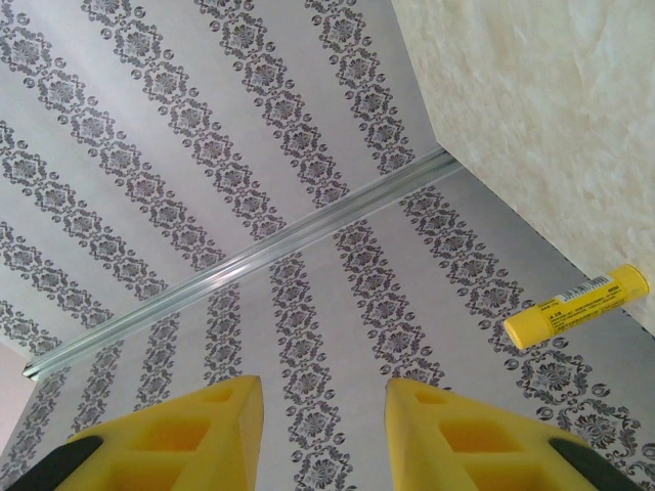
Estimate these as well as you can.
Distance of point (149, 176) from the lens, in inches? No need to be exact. 26 inches
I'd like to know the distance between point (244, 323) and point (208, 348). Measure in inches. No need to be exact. 3 inches
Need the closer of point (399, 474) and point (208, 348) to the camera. Point (399, 474)
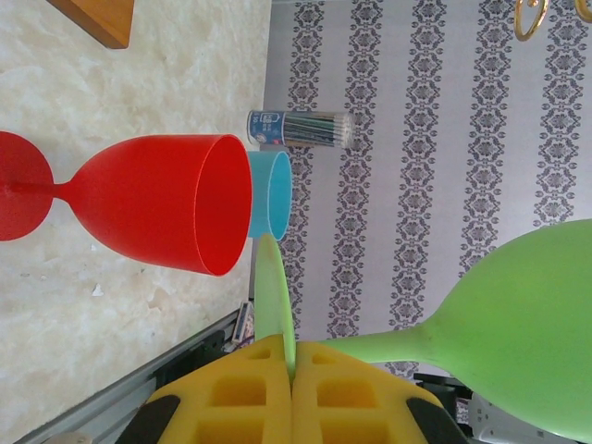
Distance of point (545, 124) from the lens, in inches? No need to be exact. 29 inches
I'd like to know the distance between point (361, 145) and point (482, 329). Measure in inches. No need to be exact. 29 inches
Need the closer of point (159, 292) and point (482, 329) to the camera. Point (482, 329)
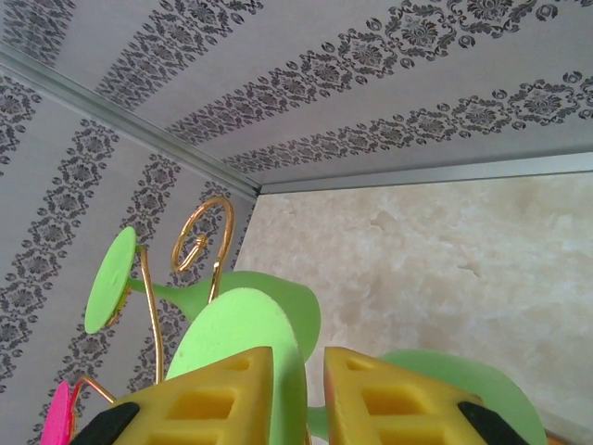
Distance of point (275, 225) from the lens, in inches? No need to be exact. 29 inches
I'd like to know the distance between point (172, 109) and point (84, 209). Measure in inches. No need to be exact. 10 inches
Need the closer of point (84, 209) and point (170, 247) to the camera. Point (84, 209)
